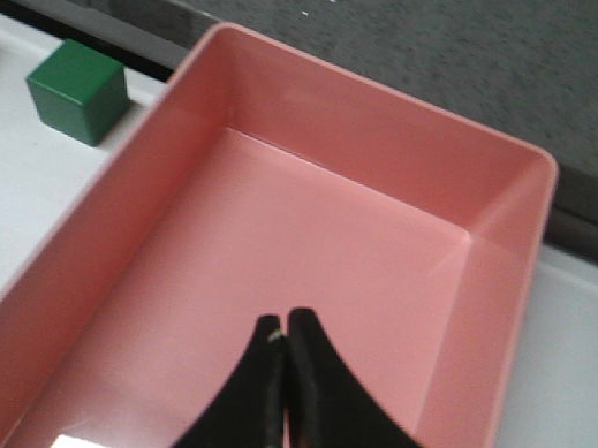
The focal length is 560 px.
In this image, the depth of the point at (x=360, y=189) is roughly 0.433 m.
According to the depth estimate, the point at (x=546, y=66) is 0.403 m from the camera.
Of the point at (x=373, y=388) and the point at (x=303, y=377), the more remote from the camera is the point at (x=373, y=388).
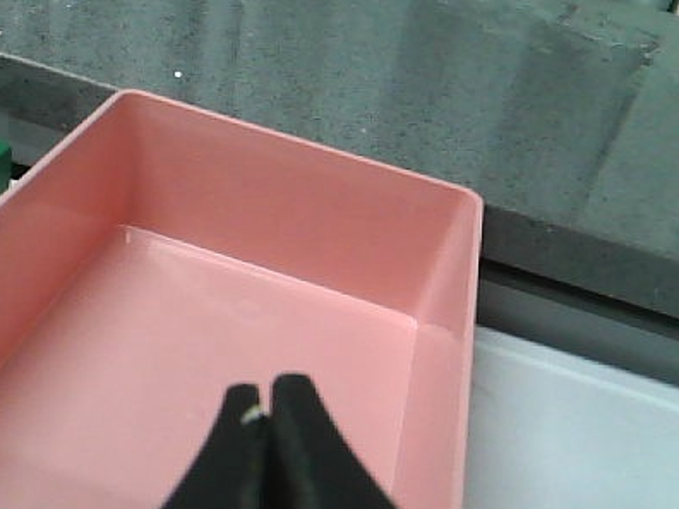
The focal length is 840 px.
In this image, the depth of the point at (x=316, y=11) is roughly 0.763 m.
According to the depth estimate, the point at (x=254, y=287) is 0.548 m from the camera.
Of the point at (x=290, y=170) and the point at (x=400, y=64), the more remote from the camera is the point at (x=400, y=64).
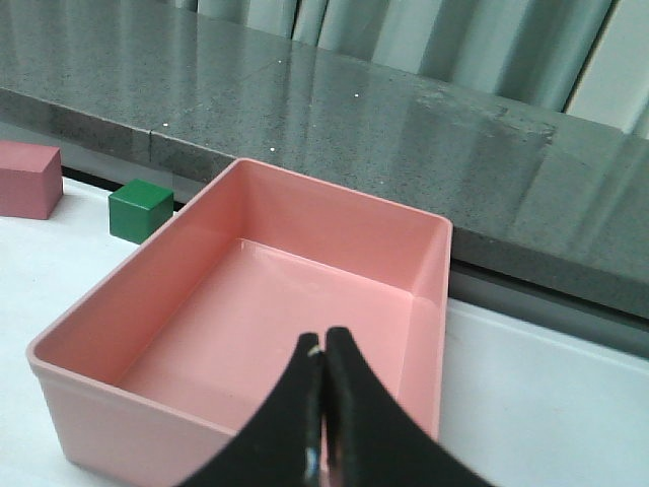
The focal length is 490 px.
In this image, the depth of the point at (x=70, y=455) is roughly 0.326 m.
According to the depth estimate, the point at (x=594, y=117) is 1.006 m from the camera.
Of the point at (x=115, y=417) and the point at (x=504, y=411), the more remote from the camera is the point at (x=504, y=411).
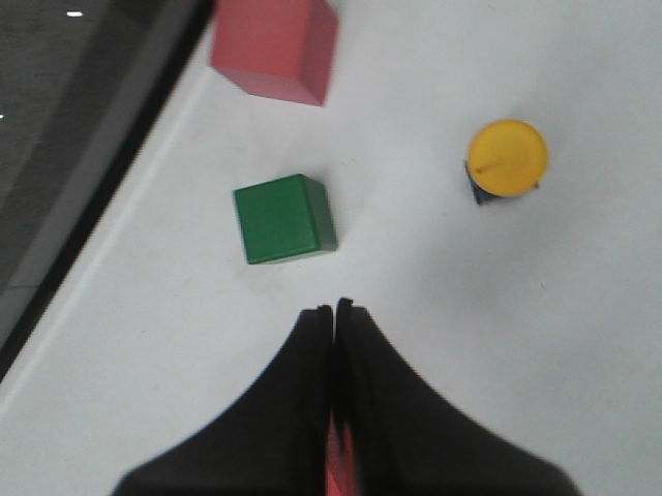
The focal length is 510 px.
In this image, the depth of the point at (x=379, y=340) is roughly 0.095 m.
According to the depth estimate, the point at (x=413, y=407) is 0.071 m from the camera.
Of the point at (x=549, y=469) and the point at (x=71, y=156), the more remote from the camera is the point at (x=71, y=156).
